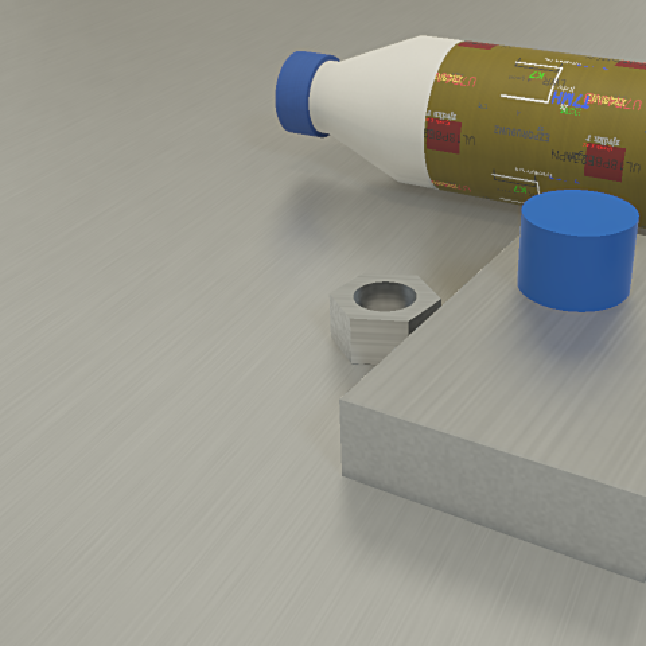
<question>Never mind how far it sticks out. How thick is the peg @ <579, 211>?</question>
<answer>1.1 inches</answer>
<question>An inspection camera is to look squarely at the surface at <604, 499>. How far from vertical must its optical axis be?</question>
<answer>90 degrees</answer>
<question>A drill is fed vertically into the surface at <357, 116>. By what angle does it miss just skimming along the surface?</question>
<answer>6 degrees</answer>
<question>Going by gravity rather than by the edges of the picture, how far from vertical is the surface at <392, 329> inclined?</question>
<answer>0 degrees</answer>
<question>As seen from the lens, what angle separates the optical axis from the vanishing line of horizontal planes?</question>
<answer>29 degrees</answer>
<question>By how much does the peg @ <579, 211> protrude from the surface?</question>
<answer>0.8 inches</answer>
